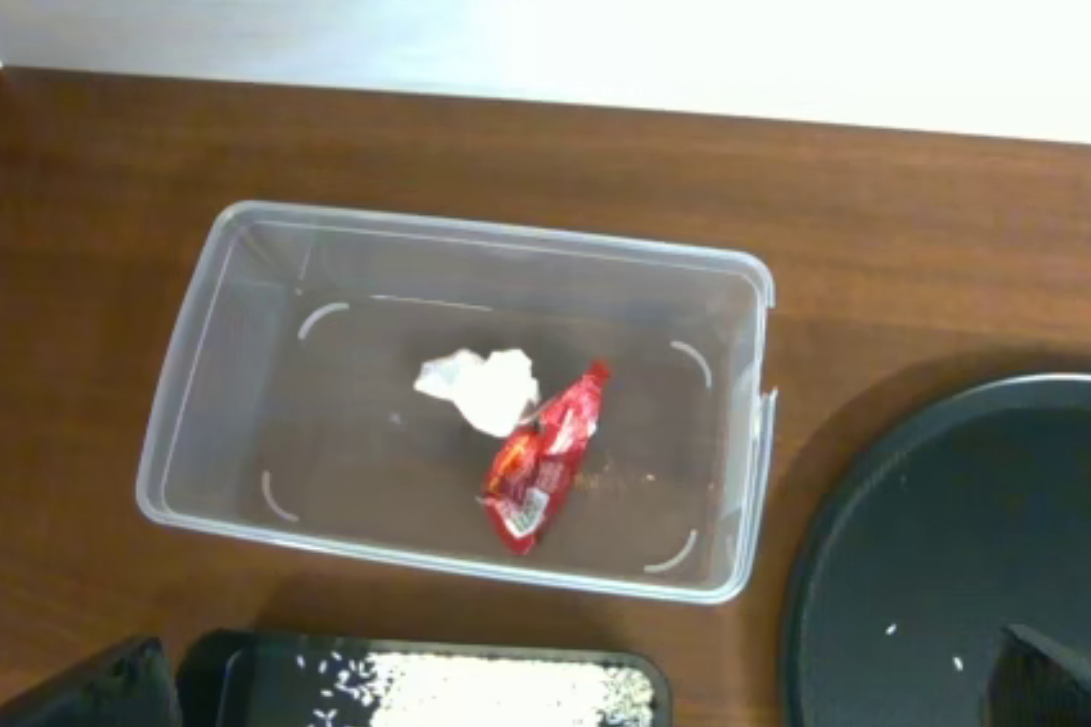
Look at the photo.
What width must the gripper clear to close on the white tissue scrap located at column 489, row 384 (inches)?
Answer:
Around 2.3 inches.
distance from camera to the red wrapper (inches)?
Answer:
Around 19.3 inches.
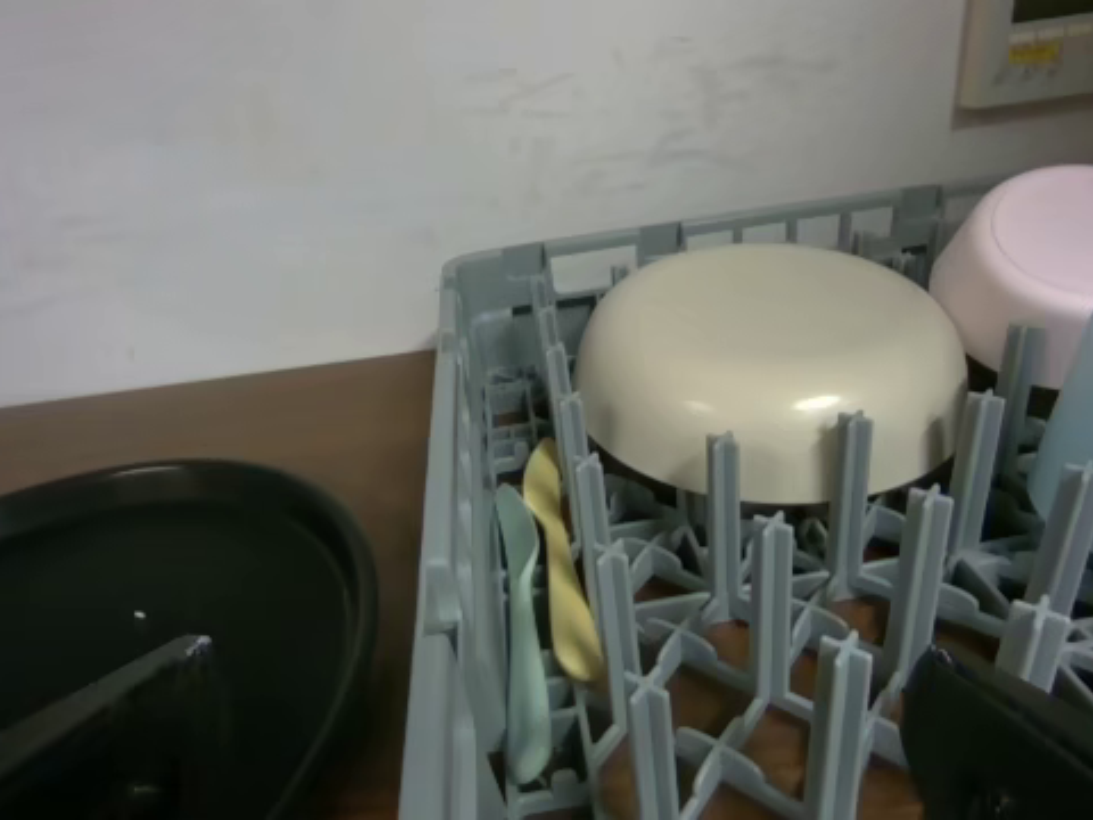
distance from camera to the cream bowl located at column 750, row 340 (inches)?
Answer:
Around 13.3 inches.
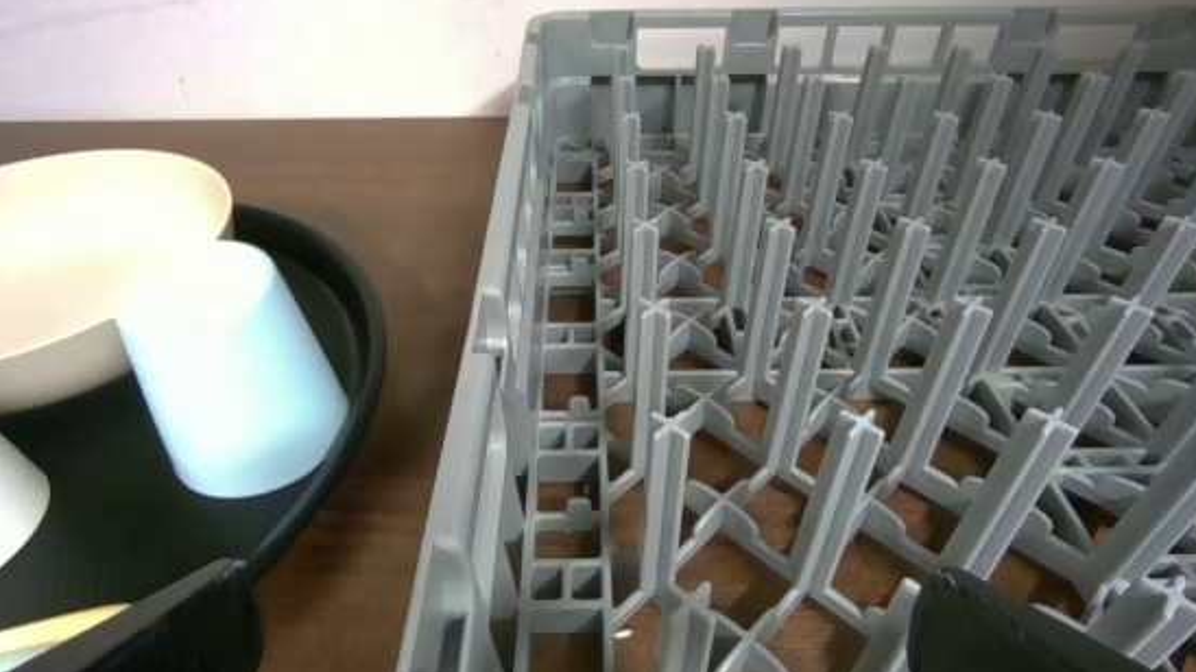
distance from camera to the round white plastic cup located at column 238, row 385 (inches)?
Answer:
Around 10.4 inches.
